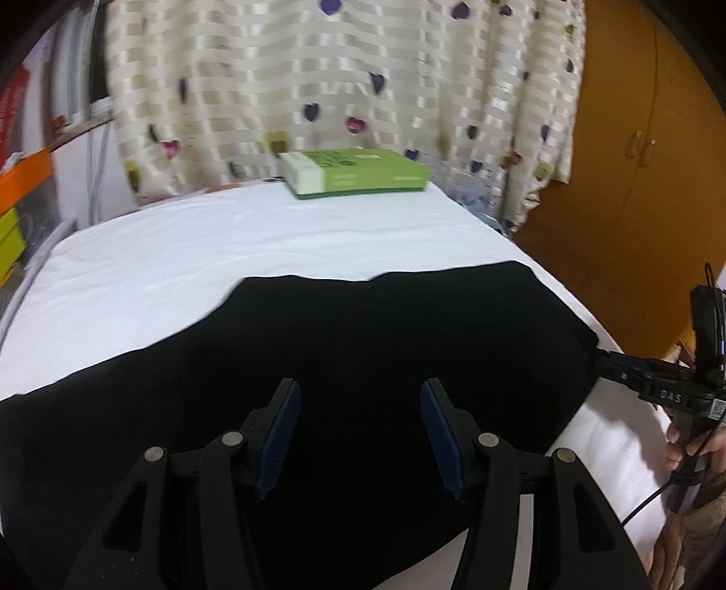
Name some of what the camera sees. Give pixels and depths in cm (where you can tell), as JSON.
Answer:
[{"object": "green box", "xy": [358, 175], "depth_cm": 39.5}, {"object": "white-covered table", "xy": [181, 254], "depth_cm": 26.6}, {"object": "heart-print curtain", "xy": [317, 82], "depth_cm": 43.2}, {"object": "black pants", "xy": [363, 331], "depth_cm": 20.1}, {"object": "wooden wardrobe", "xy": [644, 182]}]

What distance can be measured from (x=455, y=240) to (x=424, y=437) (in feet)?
0.89

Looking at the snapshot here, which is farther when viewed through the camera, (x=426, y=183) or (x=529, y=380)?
(x=426, y=183)

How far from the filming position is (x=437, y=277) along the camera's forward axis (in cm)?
26.6

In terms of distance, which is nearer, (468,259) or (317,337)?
(317,337)

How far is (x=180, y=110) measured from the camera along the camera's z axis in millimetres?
359

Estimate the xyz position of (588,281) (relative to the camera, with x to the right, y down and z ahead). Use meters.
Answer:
(0.769, -0.103, 0.691)

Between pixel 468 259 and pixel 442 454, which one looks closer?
pixel 442 454

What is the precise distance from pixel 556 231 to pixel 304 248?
2.983 ft

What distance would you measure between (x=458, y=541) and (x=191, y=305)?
0.881ft

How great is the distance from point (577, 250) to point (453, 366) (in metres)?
0.88

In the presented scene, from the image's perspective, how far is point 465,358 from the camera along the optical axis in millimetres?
197

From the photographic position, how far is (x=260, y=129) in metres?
0.48

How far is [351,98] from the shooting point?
1.588ft

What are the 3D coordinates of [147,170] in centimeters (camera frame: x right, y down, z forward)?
(-38.6, -26.0, 35.3)

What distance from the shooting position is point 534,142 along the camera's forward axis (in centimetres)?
61.3

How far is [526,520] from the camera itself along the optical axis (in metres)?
0.12

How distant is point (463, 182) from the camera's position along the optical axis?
2.117 feet
